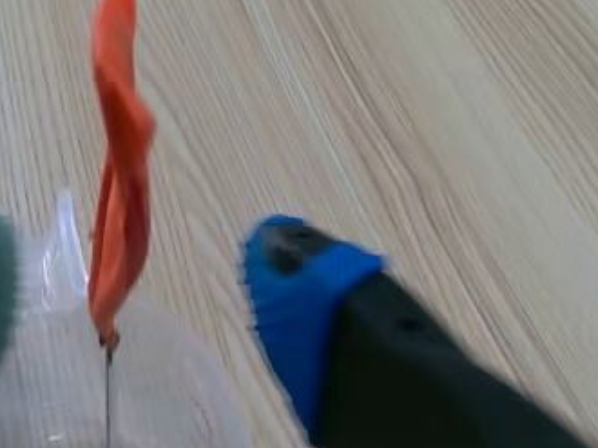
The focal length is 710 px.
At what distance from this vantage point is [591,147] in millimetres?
369

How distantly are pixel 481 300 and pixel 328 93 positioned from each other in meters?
0.123

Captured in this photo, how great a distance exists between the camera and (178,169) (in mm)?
313

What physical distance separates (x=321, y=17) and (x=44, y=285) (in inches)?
8.22

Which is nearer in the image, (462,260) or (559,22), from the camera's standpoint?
(462,260)

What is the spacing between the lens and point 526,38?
40.4cm

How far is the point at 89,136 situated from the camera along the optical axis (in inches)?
12.35

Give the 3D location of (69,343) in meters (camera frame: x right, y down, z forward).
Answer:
(-0.087, 0.046, 0.261)

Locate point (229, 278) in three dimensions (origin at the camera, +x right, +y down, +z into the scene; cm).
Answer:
(-2.9, 2.2, 29.0)

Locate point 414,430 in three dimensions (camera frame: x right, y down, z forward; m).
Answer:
(0.011, 0.020, 0.070)

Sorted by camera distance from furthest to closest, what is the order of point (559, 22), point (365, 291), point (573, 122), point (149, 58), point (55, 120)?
point (559, 22) > point (573, 122) > point (149, 58) > point (55, 120) > point (365, 291)

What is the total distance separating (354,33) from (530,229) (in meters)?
0.135

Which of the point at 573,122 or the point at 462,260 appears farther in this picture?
the point at 573,122

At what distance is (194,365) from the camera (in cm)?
26.7

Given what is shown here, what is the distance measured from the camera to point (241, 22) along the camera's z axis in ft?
1.216

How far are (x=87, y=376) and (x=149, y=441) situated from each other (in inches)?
1.32

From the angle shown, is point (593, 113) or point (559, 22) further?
point (559, 22)

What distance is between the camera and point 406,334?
7.4cm

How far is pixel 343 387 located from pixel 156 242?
0.721 feet

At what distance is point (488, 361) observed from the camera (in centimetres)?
29.3

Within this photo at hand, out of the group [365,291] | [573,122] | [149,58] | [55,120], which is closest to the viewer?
[365,291]

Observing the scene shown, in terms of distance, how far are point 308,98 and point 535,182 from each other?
11.3cm

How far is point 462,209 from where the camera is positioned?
332mm
